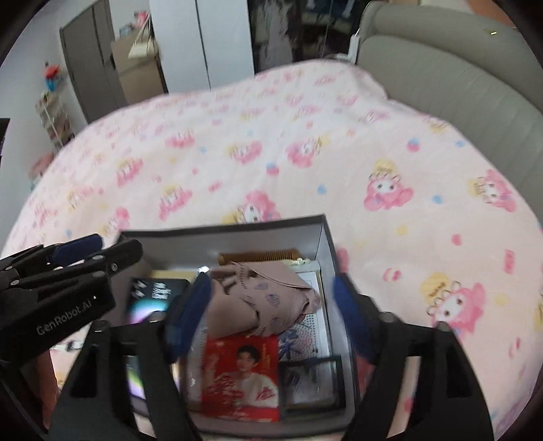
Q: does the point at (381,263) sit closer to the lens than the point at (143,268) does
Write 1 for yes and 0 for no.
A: 1
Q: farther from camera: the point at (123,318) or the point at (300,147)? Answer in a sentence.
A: The point at (300,147) is deeper.
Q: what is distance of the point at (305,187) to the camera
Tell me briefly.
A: Close to 377 mm.
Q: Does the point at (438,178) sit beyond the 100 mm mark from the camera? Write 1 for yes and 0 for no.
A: 1
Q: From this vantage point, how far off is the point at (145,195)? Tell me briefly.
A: Approximately 430 mm.
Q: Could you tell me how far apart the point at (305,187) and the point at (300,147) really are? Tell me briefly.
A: About 98 mm.
